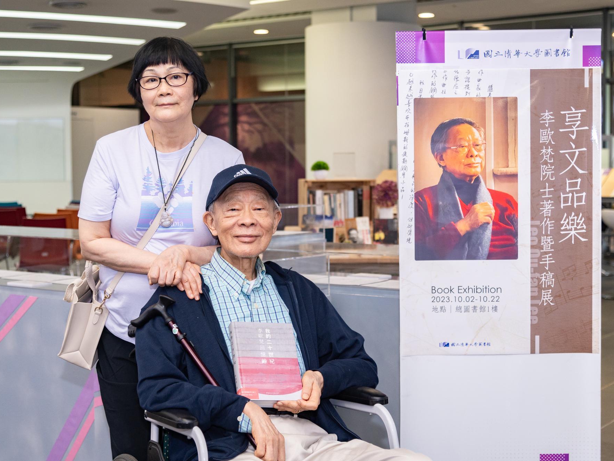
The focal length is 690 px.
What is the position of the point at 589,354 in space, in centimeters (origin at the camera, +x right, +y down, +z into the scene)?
(97, 43, 237)

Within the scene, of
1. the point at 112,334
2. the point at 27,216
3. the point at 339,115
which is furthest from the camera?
the point at 27,216

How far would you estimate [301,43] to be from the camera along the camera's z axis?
492 inches

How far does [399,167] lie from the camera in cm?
234

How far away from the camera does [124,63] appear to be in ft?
48.1

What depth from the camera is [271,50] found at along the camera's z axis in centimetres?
1293

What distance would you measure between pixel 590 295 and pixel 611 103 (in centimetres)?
987

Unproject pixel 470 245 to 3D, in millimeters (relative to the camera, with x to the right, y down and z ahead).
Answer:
(554, 51, 2335)

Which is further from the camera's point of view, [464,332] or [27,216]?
[27,216]

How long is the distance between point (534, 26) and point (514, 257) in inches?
385

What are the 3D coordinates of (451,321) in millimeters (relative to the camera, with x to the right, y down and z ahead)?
(499, 313, 2370)

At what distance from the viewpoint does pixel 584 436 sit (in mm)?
2386

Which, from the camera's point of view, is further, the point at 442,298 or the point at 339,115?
the point at 339,115

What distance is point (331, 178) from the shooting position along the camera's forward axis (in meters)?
7.87

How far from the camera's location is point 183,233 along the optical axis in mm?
2068

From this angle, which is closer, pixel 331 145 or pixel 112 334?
pixel 112 334

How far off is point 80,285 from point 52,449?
1.08 m

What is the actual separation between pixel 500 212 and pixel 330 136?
7.09m

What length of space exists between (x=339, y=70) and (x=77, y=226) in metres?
3.93

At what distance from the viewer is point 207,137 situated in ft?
7.12

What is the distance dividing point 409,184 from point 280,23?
29.6 ft

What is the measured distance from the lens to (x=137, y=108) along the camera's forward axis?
15253 mm

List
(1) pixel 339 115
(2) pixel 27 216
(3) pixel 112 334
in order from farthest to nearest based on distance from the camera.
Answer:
(2) pixel 27 216 > (1) pixel 339 115 > (3) pixel 112 334
